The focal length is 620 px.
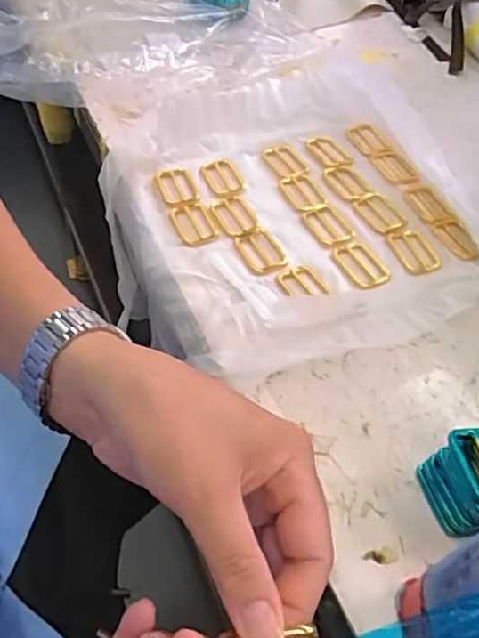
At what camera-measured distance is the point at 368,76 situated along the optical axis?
24.16 inches

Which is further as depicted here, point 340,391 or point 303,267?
point 303,267

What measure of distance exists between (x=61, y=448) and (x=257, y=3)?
0.562 metres

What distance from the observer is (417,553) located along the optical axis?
348 mm

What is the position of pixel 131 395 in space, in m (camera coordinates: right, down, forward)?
(-0.048, 0.034, 0.277)

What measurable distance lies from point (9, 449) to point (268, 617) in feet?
0.936

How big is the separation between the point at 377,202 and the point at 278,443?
308mm

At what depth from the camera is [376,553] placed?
348 mm

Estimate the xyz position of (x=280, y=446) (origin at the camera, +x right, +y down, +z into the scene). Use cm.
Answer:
(1.8, 5.8, 29.1)

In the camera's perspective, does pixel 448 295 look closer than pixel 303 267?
Yes

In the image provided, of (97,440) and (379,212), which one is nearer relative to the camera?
(97,440)

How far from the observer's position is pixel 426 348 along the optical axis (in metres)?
0.443

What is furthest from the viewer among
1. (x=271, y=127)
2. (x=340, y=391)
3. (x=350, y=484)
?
(x=271, y=127)

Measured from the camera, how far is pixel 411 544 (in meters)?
0.351

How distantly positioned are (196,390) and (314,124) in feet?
1.335

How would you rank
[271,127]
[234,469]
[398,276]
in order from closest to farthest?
[234,469], [398,276], [271,127]

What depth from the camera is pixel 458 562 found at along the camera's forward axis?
0.275 metres

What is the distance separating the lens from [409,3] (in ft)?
2.574

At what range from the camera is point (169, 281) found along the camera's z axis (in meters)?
0.469

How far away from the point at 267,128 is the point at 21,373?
383 mm

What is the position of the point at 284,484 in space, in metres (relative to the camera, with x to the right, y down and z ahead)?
(0.020, 0.075, 0.288)

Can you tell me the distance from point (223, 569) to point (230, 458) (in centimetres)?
4.5

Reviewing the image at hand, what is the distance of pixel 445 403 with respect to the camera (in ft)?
1.356
